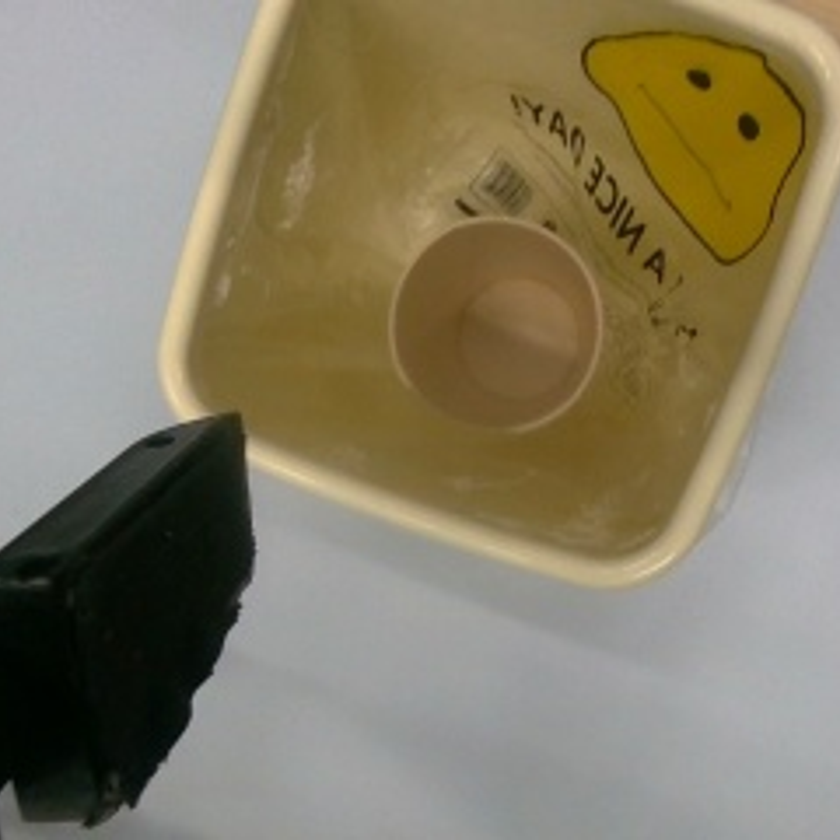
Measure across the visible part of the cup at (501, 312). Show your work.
True span ~ 8.2 cm
Endpoints: (465, 422), (531, 226)
Span in pixels = sqrt((531 - 465)**2 + (422 - 226)**2) = 207 px
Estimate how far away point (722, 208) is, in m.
0.243
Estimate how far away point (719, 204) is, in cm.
24.4
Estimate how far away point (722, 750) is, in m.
0.348
